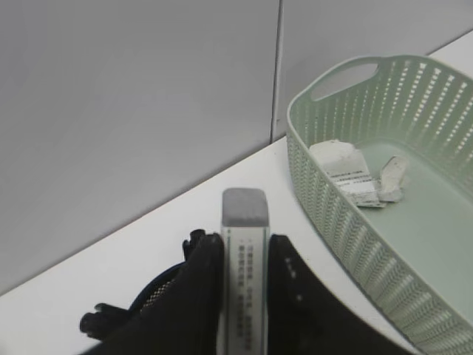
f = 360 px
Query: Before I do anything, I need to know how wide the grey eraser located at <245, 205> is.
Result: Around 0.6 inches.
Query: Length of the straight line joining the basket located at <408, 99> and the grey eraser located at <245, 205>?
Result: Around 10.3 inches.
Query: Ranking the grey eraser located at <245, 205> and the basket located at <408, 99> by distance from the camera, which comes out farther?
Result: The basket.
